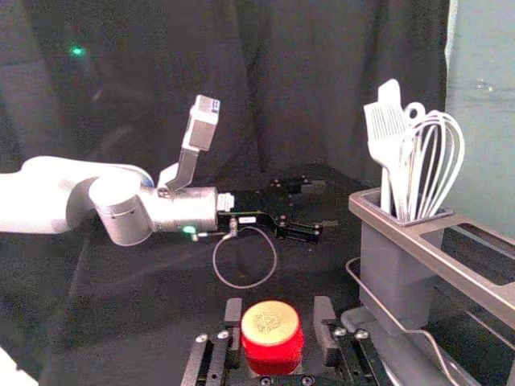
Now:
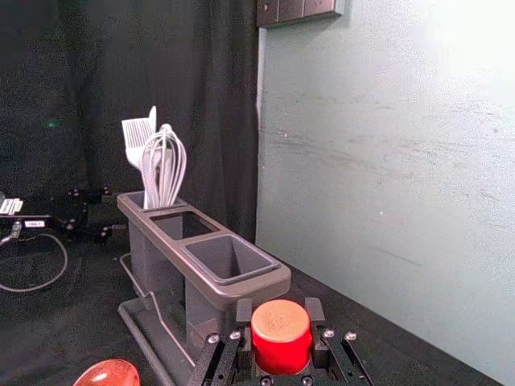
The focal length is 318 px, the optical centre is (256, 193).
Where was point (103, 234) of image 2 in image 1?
[316, 233]
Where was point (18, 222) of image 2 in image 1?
[233, 219]
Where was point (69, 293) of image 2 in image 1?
[279, 289]
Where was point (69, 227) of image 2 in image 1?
[282, 224]
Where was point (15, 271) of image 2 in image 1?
[223, 259]
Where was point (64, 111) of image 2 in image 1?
[237, 92]
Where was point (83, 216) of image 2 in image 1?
[291, 212]
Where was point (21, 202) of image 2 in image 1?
[232, 197]
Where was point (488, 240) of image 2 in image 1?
out of view
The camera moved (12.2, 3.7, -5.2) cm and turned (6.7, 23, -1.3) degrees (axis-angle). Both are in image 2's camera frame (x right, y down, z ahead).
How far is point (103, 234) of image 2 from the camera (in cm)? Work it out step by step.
Same point in image 1: (316, 233)
Lens distortion: small
Corrected for the turn = (316, 233) rotated by (-6.7, -23, 1.3) degrees = (185, 272)
Disparity in x = 185 - 103 = 82 px
Pixels from centre = 185 - 256 = -71 px
Depth = (focal length * move right - pixels from centre * move ahead) / disparity = (318 * 12.2 - (-71) * (-5.2)) / 82 = (3879.6 - 369.2) / 82 = 3510.4 / 82 = 42.8 cm
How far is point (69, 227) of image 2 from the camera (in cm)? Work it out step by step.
Same point in image 1: (282, 224)
Lens distortion: small
Corrected for the turn = (282, 224) rotated by (-6.7, -23, 1.3) degrees = (149, 264)
Disparity in x = 149 - 69 = 80 px
Pixels from centre = 149 - 256 = -107 px
Depth = (focal length * move right - pixels from centre * move ahead) / disparity = (318 * 12.2 - (-107) * (-5.2)) / 80 = (3879.6 - 556.4) / 80 = 3323.2 / 80 = 41.5 cm
